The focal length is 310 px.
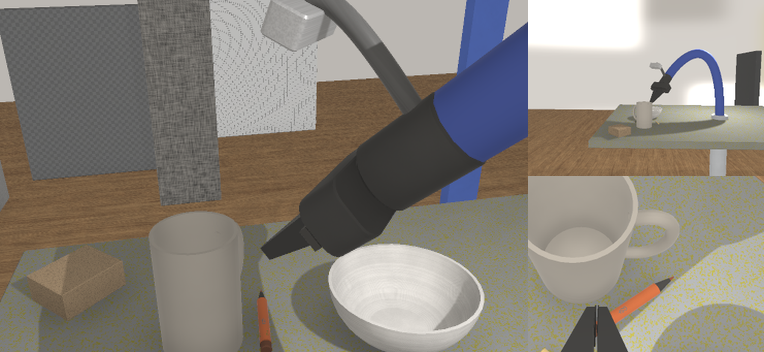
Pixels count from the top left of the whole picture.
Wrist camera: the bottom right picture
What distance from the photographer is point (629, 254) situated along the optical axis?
26.1cm

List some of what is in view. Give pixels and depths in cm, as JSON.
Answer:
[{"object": "pen", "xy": [638, 300], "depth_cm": 27.1}, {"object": "mug", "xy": [582, 223], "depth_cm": 28.2}]

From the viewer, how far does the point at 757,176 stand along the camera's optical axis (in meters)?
1.342

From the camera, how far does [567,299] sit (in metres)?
0.262

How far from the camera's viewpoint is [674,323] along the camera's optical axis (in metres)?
0.281

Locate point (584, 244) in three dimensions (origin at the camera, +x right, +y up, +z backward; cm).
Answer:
(-5.7, 1.8, -28.5)

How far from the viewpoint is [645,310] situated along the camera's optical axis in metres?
0.280

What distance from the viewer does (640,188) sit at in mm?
318

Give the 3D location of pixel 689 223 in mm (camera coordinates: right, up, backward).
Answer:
(43, 41, -314)

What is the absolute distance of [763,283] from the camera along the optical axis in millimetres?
307

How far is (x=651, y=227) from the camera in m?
0.306
